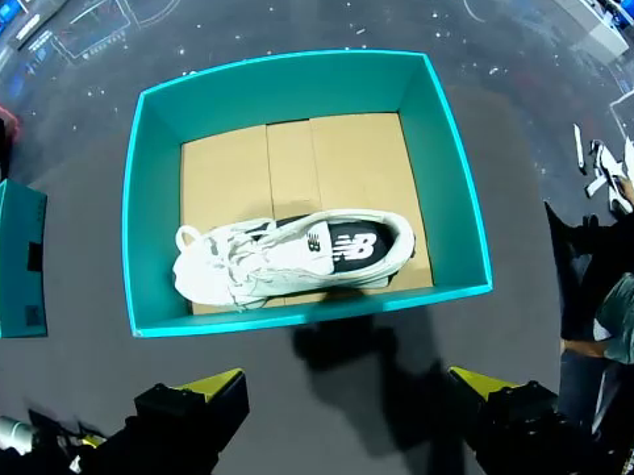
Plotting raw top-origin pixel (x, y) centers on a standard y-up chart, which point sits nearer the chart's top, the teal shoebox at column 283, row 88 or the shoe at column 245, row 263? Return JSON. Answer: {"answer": "the shoe"}
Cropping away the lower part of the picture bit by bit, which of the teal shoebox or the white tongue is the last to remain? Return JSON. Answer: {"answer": "the teal shoebox"}
